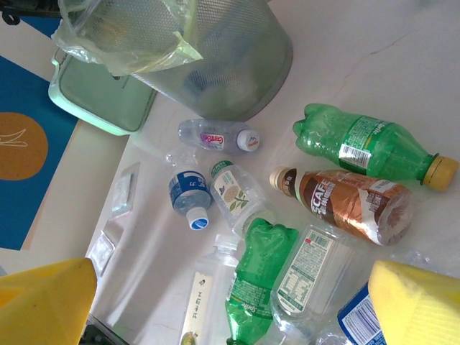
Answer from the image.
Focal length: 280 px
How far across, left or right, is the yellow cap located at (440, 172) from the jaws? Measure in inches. Close to 7.2 inches to the right.
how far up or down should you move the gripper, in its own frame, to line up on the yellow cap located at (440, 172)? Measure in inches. You'd move 1.5 inches down.
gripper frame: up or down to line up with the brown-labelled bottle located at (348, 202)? You'd move down.
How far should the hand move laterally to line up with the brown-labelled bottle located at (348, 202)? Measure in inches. Best guess: 4.2 inches to the right.
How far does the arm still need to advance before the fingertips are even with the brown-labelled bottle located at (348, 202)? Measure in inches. It's 5.9 inches.
